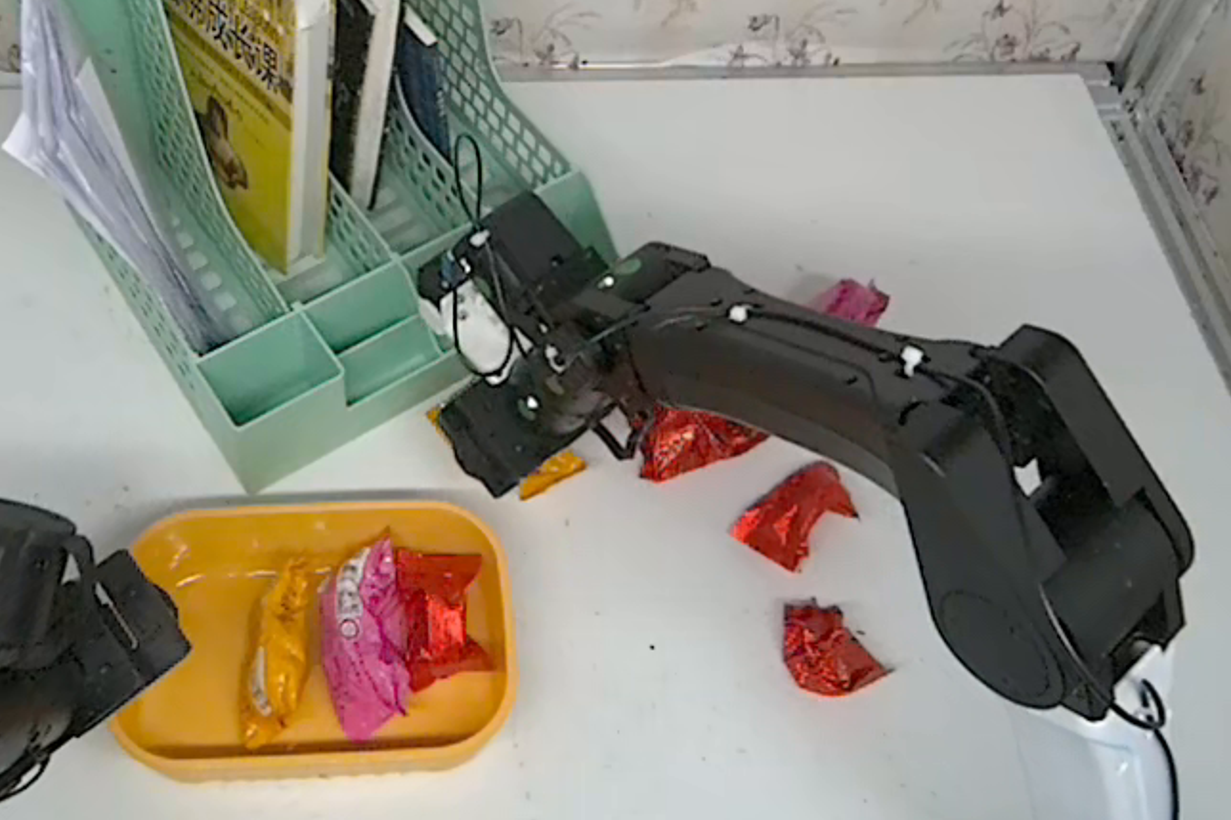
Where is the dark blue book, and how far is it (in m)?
(425, 94), 1.058 m
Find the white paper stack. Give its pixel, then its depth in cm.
(58, 129), 79.6 cm
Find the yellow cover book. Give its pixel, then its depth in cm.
(255, 20), 94.6 cm
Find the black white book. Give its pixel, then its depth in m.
(364, 2), 0.982 m
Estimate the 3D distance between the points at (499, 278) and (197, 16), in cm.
34.0
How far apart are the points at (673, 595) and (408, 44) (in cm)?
42.7
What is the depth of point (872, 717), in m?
0.872
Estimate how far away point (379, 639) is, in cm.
86.2
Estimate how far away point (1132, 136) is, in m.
1.247
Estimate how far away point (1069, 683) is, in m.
0.534
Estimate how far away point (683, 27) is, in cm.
125.0
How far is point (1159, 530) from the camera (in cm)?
56.1
